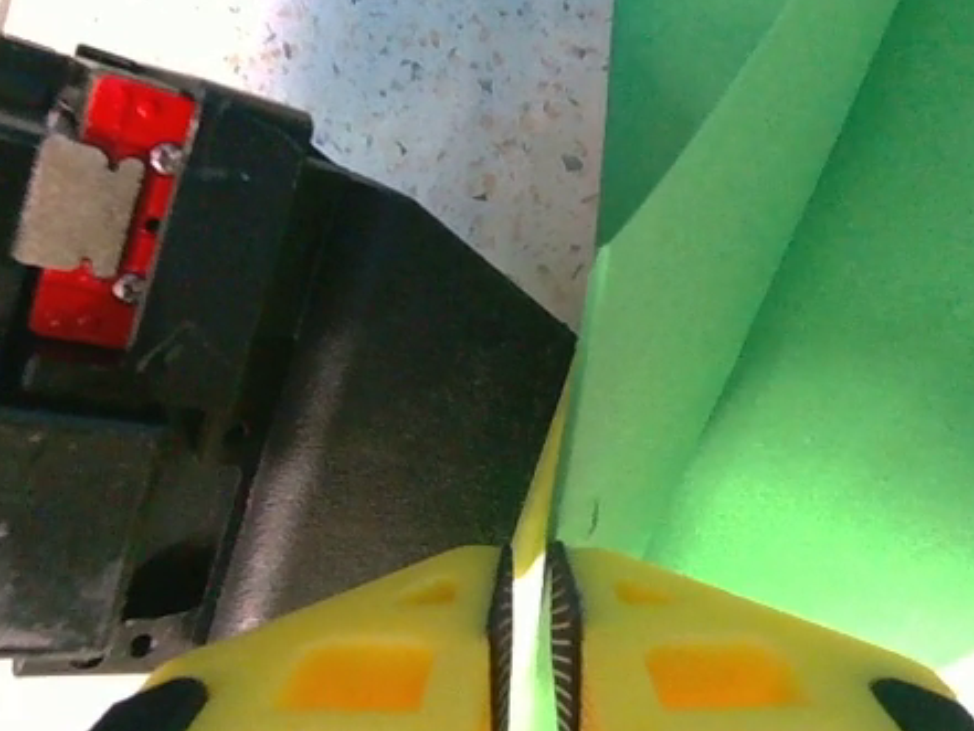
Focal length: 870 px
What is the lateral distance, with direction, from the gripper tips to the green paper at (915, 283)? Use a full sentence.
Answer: The side-to-side move that centers the gripper on the green paper at (915, 283) is 5.5 cm to the right.
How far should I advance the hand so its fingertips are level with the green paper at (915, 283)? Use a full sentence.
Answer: In the pointing direction, the distance still to close between the jaws and the green paper at (915, 283) is 4.1 cm.
